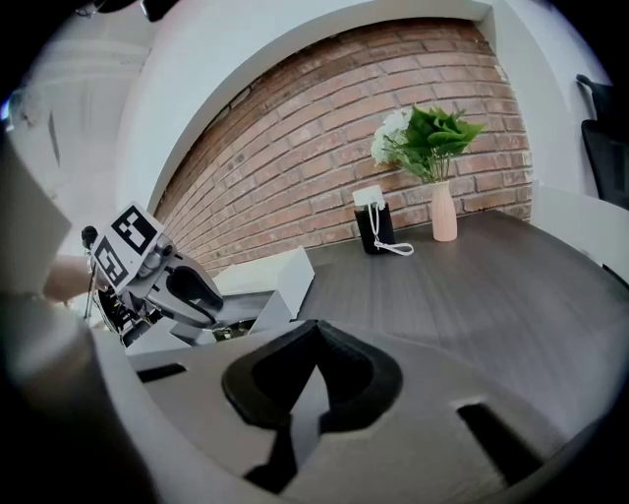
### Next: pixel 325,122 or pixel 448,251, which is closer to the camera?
pixel 448,251

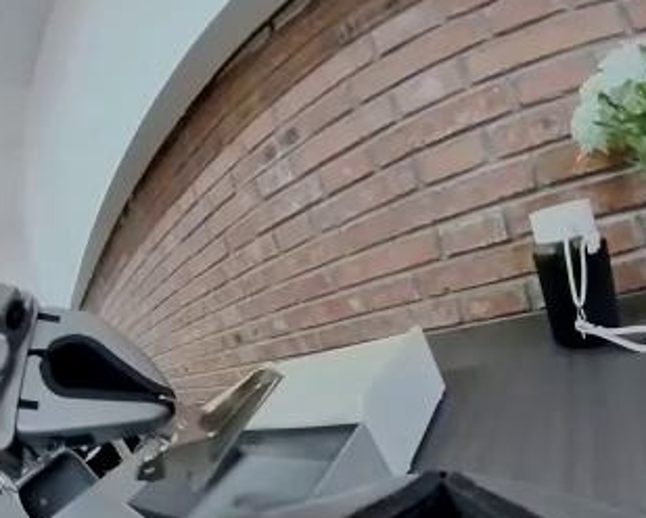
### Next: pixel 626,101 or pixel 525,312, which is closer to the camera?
pixel 626,101

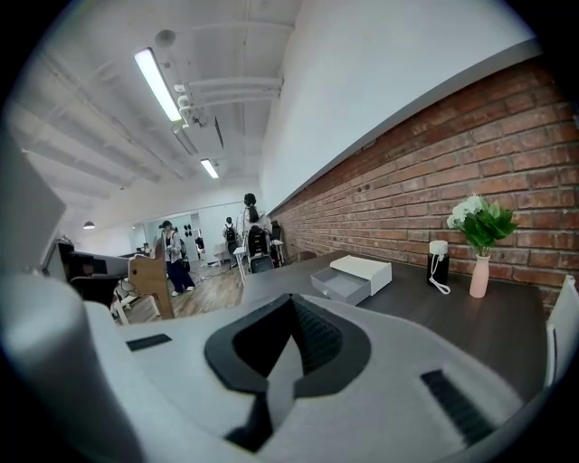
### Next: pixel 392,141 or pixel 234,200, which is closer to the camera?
pixel 392,141

